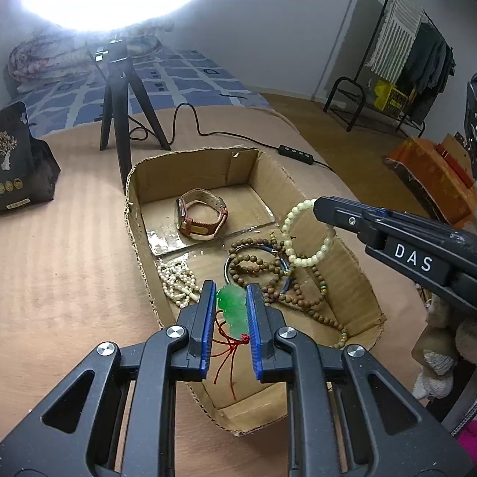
- Which direction should the watch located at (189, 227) be pushed, toward the camera or away from the camera, so it ends up the same distance from the lens as the green pendant?
= toward the camera
- If you set aside whichever of the watch and the green pendant is farther from the camera, is the green pendant what remains?
= yes
